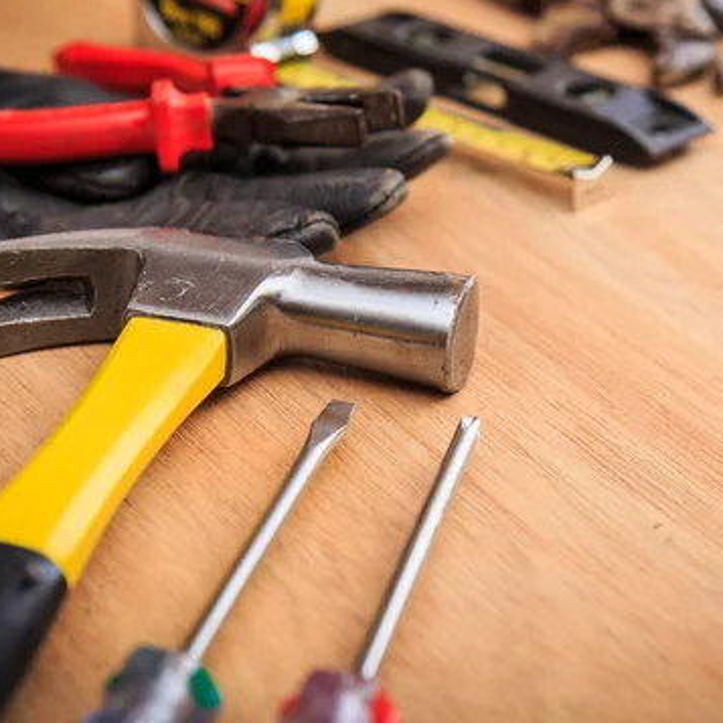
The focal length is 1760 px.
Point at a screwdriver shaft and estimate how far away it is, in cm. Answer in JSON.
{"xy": [416, 549], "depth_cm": 38.5}
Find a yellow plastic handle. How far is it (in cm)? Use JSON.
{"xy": [106, 442], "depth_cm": 38.9}
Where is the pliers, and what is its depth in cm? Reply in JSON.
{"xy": [136, 124], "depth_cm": 47.9}
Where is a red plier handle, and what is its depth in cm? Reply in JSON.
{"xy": [43, 132], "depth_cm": 47.7}
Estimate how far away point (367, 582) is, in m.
0.391
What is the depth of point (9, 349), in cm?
44.4
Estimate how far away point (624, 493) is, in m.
0.415
